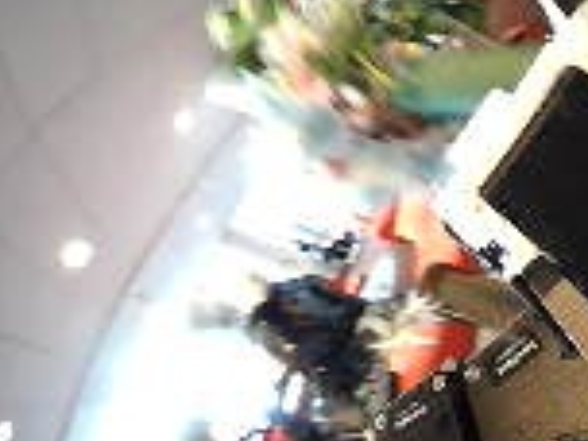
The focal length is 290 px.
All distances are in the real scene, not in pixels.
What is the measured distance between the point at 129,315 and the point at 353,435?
11.477 feet

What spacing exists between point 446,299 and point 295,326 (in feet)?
0.960

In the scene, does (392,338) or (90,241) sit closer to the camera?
(392,338)

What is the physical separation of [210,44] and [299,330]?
131.32 inches

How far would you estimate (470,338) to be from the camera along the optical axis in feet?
3.346

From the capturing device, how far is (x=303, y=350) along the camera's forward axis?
27.4 centimetres

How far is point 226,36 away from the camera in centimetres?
142.5

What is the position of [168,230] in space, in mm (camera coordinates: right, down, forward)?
(-1502, 127, 3425)

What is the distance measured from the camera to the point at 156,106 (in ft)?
8.260

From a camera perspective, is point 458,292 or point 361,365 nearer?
point 361,365

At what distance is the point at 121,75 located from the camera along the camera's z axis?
200.1cm

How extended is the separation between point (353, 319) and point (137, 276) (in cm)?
348.9

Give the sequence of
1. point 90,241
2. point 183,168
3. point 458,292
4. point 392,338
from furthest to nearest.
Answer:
point 183,168 → point 90,241 → point 458,292 → point 392,338

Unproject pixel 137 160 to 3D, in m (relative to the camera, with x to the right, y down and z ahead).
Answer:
(-1.466, -0.525, 2.560)

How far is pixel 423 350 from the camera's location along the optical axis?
43.09 inches

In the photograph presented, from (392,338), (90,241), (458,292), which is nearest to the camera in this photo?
(392,338)

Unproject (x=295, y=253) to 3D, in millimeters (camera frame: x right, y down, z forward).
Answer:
(22, 555, 4936)

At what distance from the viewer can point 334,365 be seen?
0.271m

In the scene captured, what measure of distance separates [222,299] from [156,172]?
9.540ft

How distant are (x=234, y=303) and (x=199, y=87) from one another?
3173 millimetres

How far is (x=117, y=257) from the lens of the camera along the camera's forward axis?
2.740 meters

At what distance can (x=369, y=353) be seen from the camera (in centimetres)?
27.1
